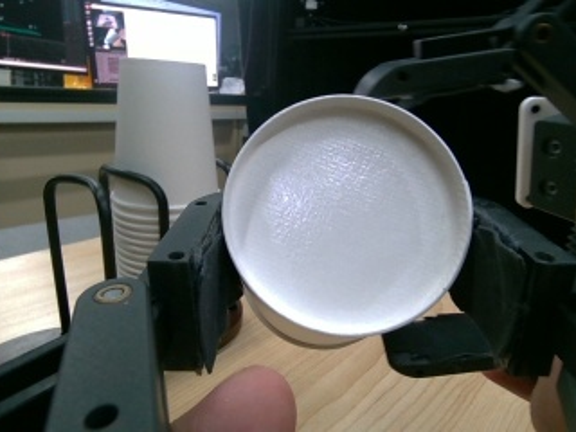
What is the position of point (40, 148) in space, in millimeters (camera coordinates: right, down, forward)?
(-852, -233, 1365)

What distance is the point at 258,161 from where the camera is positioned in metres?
0.093

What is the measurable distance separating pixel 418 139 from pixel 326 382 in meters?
0.216

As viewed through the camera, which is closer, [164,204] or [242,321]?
[164,204]

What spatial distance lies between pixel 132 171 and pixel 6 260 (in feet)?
0.880

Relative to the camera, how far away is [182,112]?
0.799 feet

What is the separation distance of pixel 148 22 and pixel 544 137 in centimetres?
202.1

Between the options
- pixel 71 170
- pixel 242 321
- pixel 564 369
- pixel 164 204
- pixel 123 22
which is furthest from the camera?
pixel 123 22

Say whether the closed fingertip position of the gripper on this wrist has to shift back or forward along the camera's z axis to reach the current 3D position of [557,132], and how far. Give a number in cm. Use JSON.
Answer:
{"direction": "forward", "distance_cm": 4.3}

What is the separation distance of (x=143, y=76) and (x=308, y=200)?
0.185m

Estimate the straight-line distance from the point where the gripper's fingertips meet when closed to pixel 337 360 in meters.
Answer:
0.200

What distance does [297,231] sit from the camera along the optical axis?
8.9cm

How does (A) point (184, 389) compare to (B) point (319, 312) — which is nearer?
(B) point (319, 312)

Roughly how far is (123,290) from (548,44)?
128 mm

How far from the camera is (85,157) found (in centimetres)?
148.0

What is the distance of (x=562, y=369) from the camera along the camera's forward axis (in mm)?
68

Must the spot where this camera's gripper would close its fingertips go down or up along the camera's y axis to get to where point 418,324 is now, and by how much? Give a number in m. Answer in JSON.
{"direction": "down", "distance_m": 0.036}

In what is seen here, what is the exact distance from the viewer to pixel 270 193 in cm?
9.2

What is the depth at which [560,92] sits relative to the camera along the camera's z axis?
0.114m

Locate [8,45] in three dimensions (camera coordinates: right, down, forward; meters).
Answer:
(-1.039, -0.632, 1.474)

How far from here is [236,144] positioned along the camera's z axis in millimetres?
1931

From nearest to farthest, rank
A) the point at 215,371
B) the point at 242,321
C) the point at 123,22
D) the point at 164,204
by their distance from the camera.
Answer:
the point at 164,204 → the point at 215,371 → the point at 242,321 → the point at 123,22

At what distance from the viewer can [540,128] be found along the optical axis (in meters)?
0.164

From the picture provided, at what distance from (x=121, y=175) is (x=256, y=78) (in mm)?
1382

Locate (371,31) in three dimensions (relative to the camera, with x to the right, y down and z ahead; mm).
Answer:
(250, -552, 1157)

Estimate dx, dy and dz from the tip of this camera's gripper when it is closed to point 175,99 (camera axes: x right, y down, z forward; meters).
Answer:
(-0.082, -0.078, 0.126)

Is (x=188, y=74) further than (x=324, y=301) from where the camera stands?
Yes
